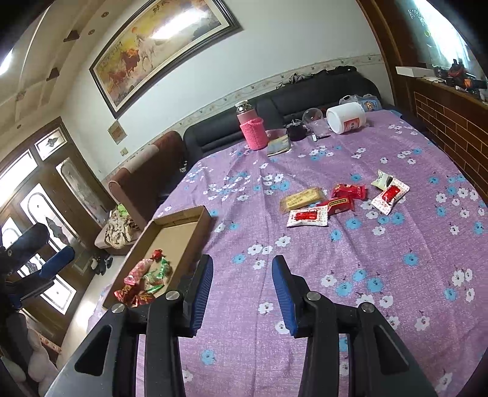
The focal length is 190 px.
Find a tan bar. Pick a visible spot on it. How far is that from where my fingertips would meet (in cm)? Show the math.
Where the fingertips would meet: at (242, 262), depth ≈ 12.9 cm
Tan bar: at (301, 198), depth ≈ 34.3 cm
Forward = object depth - fingertip depth = 34.3 - 12.9 = 21.4 cm
Right of the fingertips ≈ 11.4 cm
Down from the fingertips ≈ -6.0 cm
Straight-line distance = √(forward² + right² + down²) = √(21.4² + 11.4² + (-6.0)²) = 25.0 cm
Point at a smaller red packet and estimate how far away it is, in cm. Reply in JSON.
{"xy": [339, 204], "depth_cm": 28.0}
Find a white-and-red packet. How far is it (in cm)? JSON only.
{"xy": [306, 217], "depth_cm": 30.3}
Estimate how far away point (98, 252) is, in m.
2.42
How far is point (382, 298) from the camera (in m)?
0.16
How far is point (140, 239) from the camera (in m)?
0.47
